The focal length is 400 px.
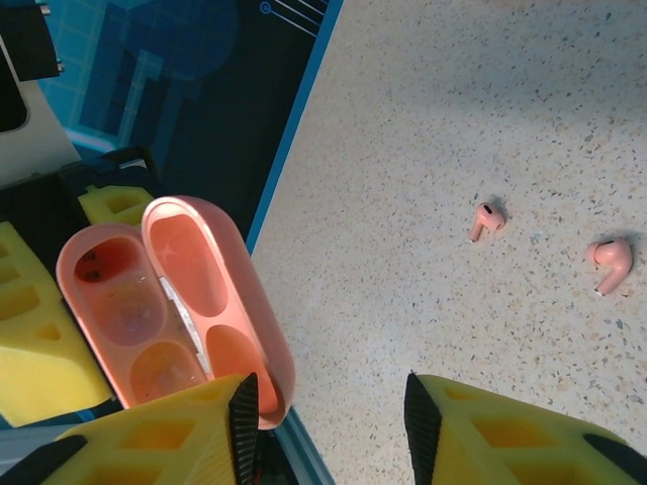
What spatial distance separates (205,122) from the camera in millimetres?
648

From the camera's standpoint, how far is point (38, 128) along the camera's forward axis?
0.488 ft

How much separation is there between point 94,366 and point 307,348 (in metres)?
0.382

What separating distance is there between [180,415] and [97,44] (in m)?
0.648

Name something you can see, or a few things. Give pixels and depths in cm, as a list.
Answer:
- speckled beige table (485, 91): 33.0 cm

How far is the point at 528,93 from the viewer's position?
295 mm

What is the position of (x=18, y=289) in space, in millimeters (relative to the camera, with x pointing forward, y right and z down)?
(100, -78, 11)

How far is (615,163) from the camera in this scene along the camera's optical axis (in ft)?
0.772

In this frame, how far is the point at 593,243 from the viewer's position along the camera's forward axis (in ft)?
0.773

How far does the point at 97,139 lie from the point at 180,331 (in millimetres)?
601

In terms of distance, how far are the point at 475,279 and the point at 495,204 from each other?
59 millimetres

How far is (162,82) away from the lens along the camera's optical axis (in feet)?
1.978

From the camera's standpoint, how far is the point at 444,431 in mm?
65

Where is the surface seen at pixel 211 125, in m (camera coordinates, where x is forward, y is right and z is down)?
(0.655, -0.188, -0.201)

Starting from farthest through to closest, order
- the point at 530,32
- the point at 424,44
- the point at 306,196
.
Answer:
1. the point at 306,196
2. the point at 424,44
3. the point at 530,32

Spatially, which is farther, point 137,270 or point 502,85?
point 502,85

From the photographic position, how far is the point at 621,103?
0.240 meters

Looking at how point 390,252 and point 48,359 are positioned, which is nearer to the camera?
point 48,359
